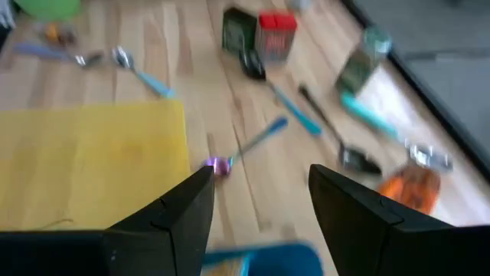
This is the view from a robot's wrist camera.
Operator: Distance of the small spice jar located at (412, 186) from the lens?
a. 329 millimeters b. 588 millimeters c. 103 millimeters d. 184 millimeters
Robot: a. 329 millimeters
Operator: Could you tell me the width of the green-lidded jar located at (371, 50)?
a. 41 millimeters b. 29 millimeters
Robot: a. 41 millimeters
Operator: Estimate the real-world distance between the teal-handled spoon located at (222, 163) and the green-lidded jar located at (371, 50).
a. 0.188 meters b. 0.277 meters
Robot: b. 0.277 meters
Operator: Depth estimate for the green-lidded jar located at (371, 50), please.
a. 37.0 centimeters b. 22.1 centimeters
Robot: a. 37.0 centimeters
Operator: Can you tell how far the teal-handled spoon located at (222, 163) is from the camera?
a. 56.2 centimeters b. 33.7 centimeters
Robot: b. 33.7 centimeters
